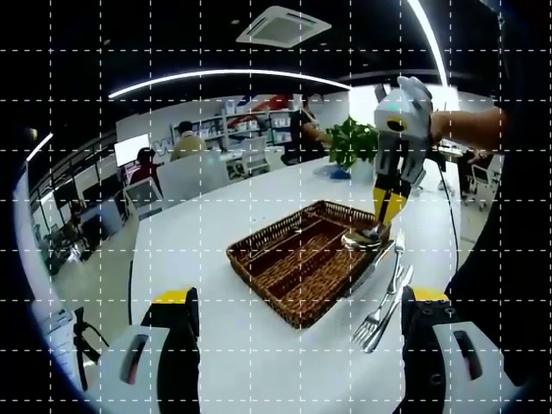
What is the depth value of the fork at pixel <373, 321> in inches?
9.6 inches
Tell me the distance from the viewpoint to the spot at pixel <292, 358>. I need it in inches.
8.1 inches
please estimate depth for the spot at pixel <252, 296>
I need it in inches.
12.9 inches
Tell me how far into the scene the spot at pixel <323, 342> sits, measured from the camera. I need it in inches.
8.9 inches
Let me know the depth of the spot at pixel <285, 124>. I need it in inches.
191.8 inches
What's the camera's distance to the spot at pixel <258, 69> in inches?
134.5 inches
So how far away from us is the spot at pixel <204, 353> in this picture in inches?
8.0 inches
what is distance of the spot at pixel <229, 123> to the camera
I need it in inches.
168.7 inches
